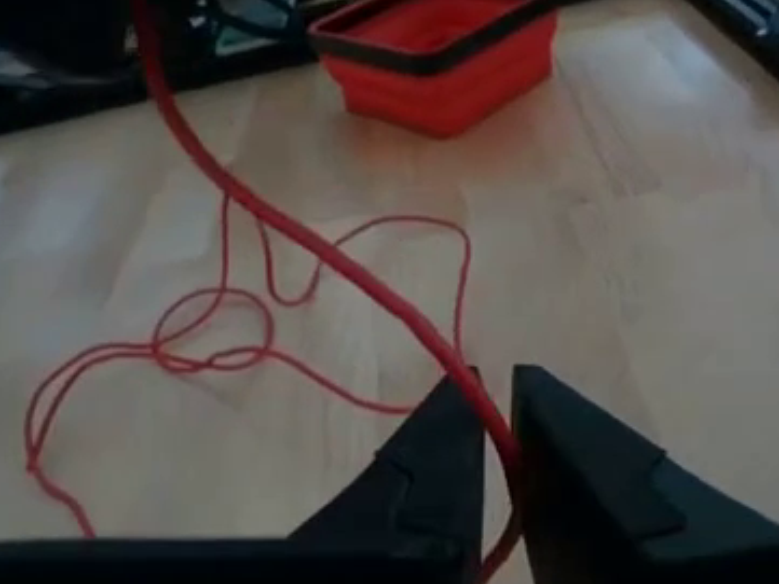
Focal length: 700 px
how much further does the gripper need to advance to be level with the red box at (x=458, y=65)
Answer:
10.9 in
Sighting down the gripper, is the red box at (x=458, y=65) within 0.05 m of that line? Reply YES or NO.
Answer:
YES
